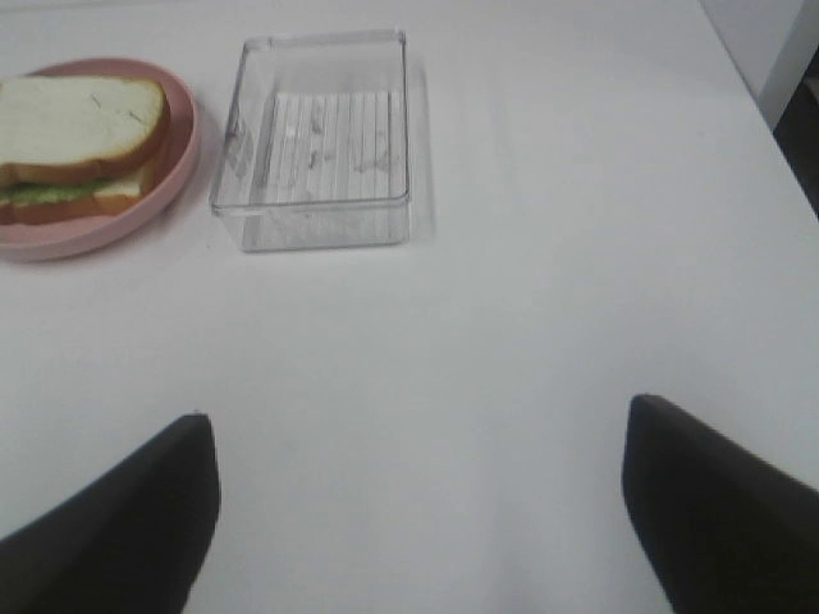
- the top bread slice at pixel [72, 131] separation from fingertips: 44 cm
